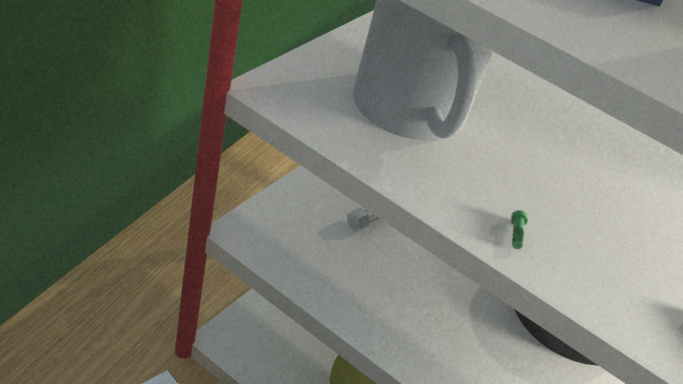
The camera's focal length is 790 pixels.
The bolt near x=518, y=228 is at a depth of 17 in.
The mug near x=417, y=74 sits 18 in from the camera.
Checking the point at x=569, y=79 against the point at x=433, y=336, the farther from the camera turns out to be the point at x=433, y=336.
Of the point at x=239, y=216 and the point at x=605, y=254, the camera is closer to the point at x=605, y=254.
